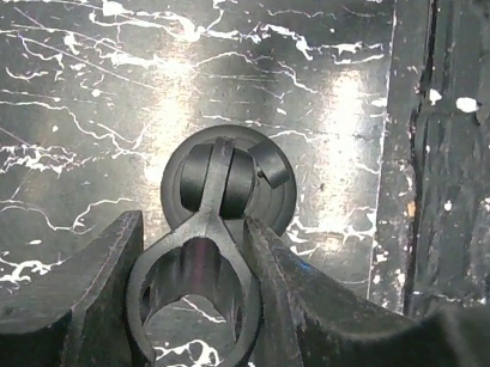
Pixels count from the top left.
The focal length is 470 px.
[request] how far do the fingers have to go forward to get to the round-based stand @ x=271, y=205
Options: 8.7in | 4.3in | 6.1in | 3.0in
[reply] 6.1in
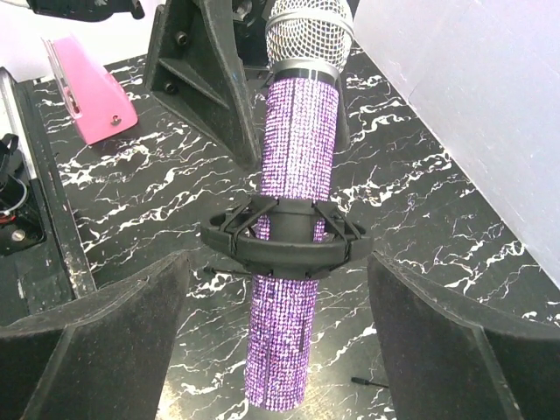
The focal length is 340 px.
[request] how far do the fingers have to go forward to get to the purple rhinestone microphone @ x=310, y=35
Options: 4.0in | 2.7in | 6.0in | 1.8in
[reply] 4.0in
